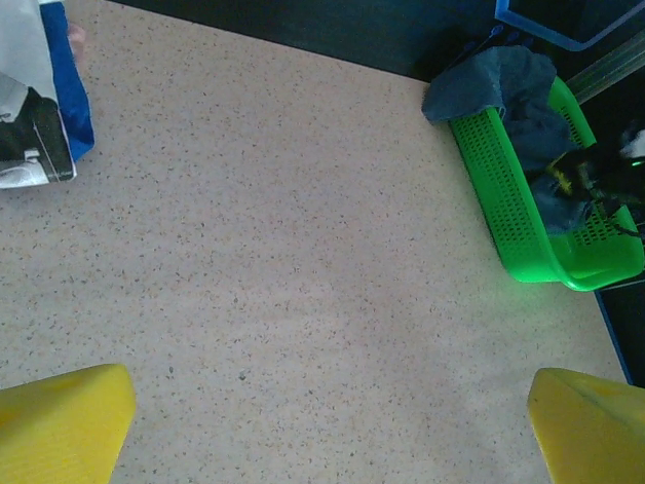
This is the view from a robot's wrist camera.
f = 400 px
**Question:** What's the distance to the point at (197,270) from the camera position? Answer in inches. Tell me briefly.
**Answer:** Estimated at 15.2 inches.

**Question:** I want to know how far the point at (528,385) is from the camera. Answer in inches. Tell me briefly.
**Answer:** About 21.4 inches from the camera.

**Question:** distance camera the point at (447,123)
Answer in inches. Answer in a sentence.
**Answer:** Its depth is about 25.9 inches.

